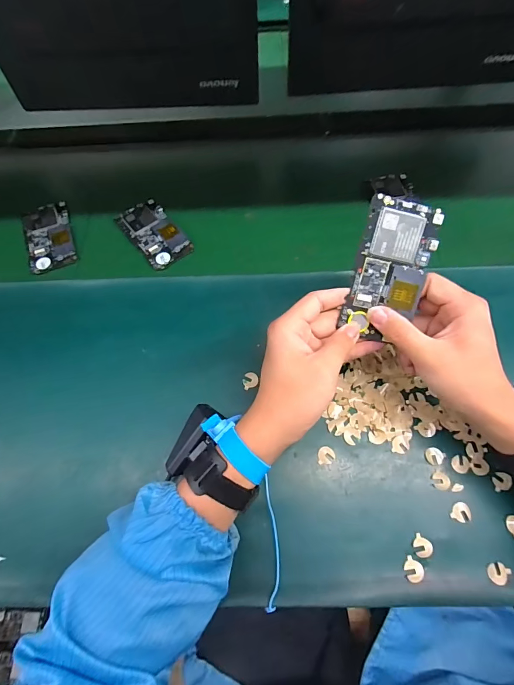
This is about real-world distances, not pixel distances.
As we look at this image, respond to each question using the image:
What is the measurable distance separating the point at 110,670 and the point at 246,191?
0.744m

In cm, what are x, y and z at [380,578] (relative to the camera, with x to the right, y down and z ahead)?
(11.5, 22.0, 32.0)

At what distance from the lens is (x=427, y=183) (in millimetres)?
754

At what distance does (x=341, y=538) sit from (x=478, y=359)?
21.0 cm

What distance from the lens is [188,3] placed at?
20.48 inches

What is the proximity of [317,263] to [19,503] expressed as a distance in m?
0.463

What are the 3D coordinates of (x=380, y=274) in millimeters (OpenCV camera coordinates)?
(113, -62, 315)

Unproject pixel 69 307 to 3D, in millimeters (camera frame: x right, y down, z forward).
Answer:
(-241, -45, 443)

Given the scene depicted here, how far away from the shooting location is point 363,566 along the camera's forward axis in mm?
326

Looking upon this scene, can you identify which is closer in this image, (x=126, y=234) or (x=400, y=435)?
(x=400, y=435)

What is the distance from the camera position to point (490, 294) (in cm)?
43.5

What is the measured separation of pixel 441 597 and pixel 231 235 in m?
0.482

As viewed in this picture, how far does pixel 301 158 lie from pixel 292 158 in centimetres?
1.9

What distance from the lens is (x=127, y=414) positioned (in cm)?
39.7

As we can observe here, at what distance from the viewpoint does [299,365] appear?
0.281 meters

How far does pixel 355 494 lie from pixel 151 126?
75.3 cm

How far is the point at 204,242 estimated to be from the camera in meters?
0.499

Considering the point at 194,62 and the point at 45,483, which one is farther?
the point at 194,62

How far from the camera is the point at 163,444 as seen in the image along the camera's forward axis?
38.4 centimetres

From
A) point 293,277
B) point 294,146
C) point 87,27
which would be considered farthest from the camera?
point 294,146

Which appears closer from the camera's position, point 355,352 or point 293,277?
point 355,352

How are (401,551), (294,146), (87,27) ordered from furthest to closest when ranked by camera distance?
(294,146) > (87,27) > (401,551)

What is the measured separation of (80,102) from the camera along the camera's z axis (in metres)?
0.575
